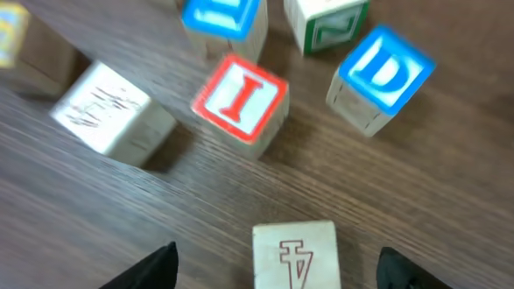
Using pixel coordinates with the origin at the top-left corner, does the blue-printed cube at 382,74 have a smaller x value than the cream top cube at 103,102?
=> no
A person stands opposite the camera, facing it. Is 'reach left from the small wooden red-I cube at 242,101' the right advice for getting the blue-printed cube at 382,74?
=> yes
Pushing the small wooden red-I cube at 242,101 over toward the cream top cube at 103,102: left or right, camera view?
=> left
